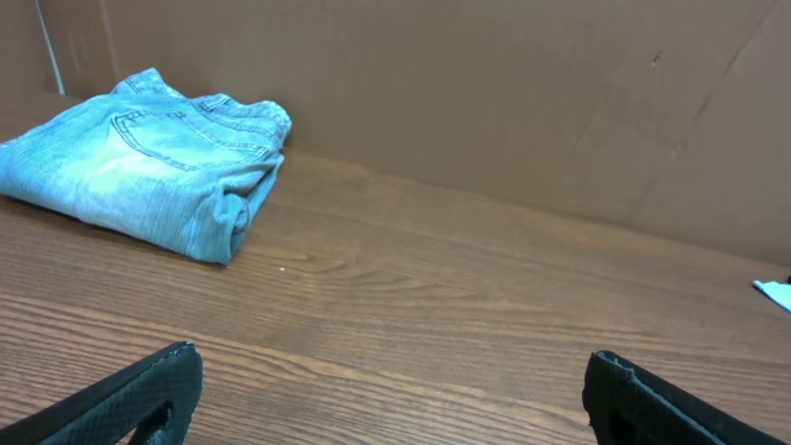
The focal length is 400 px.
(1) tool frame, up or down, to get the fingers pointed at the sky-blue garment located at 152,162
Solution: down
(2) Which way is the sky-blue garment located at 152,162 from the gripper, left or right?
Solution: left
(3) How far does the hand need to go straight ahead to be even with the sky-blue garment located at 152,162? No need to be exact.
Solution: roughly 283mm
